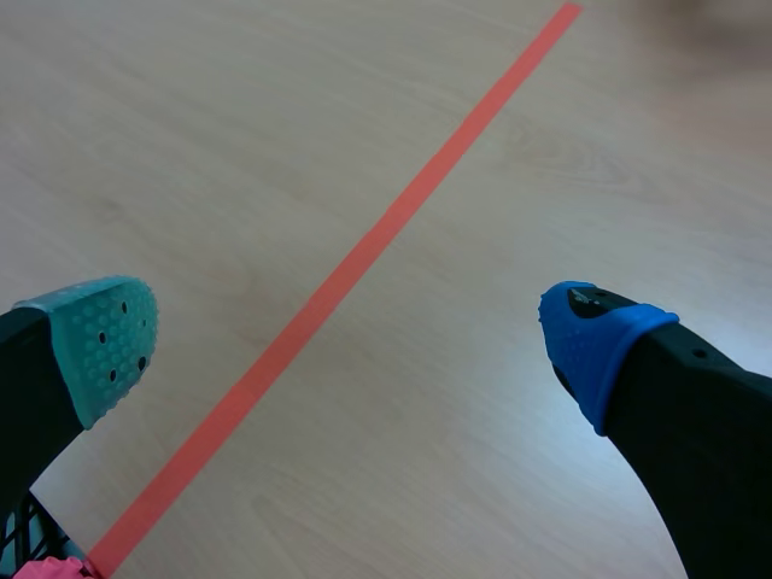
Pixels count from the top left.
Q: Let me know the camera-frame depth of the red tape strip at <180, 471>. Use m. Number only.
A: 0.287
